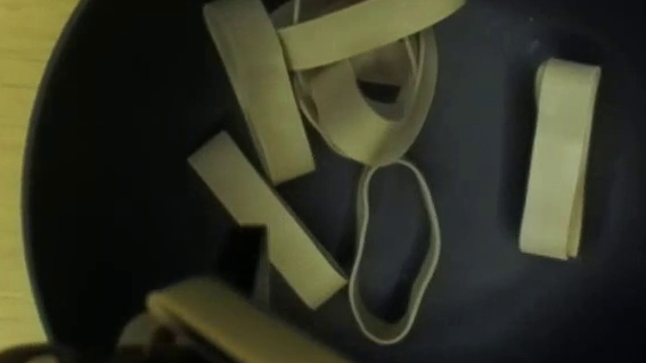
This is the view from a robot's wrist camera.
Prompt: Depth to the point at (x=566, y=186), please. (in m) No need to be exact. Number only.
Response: 0.23

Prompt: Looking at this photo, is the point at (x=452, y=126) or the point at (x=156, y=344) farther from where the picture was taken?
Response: point at (x=452, y=126)

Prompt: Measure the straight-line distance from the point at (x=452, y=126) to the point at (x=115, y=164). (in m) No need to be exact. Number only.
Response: 0.09

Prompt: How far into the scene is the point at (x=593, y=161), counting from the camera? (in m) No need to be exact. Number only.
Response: 0.23

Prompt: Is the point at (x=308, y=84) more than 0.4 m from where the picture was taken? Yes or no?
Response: no

